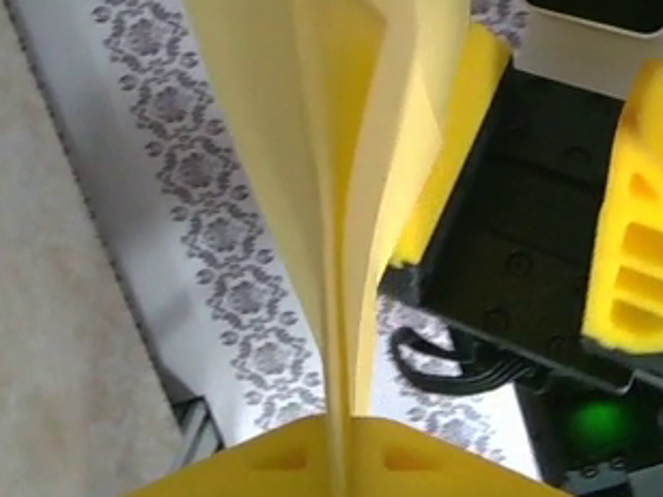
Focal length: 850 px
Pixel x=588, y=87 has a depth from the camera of 0.228 m.
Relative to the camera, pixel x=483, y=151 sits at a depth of 0.216 m.
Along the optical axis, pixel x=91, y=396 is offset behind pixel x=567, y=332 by 0.376 m.
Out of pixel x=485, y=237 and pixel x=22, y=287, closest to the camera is pixel x=485, y=237.
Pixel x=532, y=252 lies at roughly 0.212 m from the camera.
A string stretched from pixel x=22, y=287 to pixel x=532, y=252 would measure 0.409 m.
